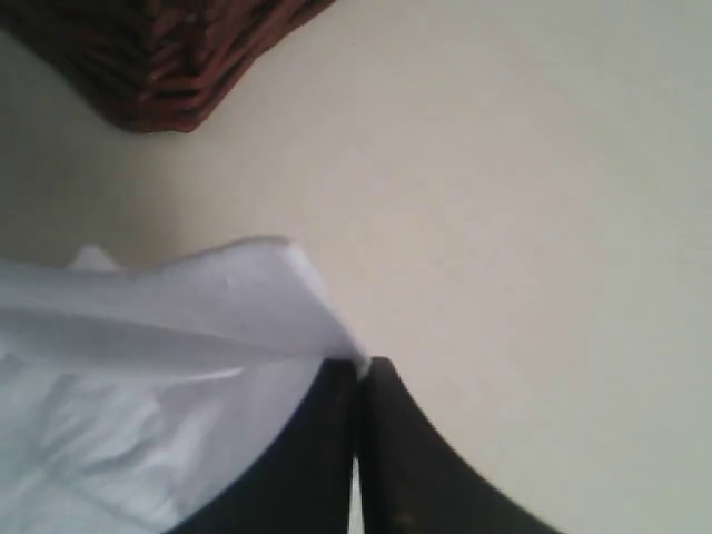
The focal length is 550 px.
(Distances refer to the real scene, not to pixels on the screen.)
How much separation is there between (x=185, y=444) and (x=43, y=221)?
93 mm

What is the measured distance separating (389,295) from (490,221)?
5.6 centimetres

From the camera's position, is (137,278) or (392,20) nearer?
(137,278)

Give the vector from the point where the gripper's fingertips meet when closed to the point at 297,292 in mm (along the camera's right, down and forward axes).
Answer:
(-21, -14, 83)

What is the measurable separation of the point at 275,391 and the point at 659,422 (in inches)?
5.83

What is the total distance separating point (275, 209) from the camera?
8.45 inches

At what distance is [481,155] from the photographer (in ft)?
0.798

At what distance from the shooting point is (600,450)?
205 mm

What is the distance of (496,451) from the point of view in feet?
0.648

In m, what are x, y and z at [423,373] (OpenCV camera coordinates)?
(0.025, 0.047, 0.202)

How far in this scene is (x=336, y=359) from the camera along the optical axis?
0.114m

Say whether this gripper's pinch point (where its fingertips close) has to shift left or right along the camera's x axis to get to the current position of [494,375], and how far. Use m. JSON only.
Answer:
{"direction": "right", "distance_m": 0.053}

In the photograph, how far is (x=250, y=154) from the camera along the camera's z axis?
0.221 meters

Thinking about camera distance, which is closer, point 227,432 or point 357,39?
point 227,432

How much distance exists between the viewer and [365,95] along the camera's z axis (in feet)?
0.797

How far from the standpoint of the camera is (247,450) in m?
0.182

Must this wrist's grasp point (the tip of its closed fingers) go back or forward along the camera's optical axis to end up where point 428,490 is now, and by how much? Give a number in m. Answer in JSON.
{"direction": "back", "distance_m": 0.051}

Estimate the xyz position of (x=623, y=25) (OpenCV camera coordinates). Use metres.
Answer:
(0.142, -0.116, 0.292)

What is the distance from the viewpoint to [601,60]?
11.00 inches

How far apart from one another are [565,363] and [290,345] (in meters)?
0.107

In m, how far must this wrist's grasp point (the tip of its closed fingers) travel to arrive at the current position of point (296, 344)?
0.081

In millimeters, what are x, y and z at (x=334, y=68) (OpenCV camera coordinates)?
(-9, -79, 245)

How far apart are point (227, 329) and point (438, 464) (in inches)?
5.16

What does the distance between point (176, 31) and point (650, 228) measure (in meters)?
0.211

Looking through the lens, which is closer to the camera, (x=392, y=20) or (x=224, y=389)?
(x=224, y=389)
